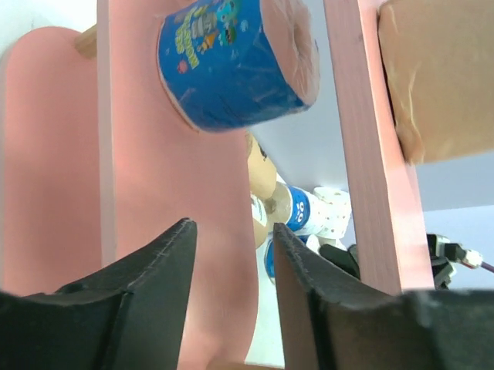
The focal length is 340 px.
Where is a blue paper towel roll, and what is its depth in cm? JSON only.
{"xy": [226, 82], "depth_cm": 25.1}
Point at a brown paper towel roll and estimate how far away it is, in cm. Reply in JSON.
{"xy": [261, 165], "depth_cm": 62.6}
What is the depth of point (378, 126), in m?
0.141
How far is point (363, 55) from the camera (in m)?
0.143
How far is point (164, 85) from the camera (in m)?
0.275
